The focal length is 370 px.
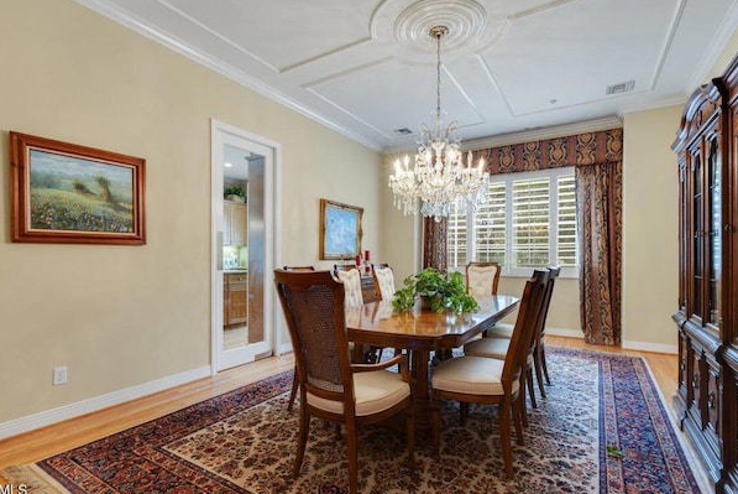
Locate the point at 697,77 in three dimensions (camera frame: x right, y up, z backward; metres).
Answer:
(3.34, 1.72, -3.82)

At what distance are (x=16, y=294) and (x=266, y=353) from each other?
7.76 feet

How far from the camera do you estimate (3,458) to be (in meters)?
2.09

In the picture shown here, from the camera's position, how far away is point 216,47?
3391mm

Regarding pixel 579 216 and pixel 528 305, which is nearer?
pixel 528 305

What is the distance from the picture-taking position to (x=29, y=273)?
7.95 feet

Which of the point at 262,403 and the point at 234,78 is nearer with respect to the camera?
the point at 262,403

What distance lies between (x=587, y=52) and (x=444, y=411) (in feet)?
11.1

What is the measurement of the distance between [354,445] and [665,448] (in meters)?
1.93

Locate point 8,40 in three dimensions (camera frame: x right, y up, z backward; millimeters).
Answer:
(-2254, 1288, -2345)

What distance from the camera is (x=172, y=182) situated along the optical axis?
328 cm

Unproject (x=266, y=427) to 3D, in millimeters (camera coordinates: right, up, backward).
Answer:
(-682, -1202, -2483)

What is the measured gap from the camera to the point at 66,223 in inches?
102

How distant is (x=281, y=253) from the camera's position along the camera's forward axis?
442 cm

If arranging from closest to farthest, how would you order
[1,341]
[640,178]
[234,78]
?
[1,341] → [234,78] → [640,178]

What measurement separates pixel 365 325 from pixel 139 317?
6.59ft

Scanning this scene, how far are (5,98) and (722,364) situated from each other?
14.2 feet

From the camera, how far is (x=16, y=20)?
2.38m

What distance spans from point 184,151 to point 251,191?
1.06m

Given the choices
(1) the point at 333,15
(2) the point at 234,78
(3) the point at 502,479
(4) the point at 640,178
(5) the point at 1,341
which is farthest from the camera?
(4) the point at 640,178

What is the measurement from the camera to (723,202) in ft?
6.27

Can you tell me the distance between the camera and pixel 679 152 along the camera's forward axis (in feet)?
9.25

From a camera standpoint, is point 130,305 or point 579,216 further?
point 579,216
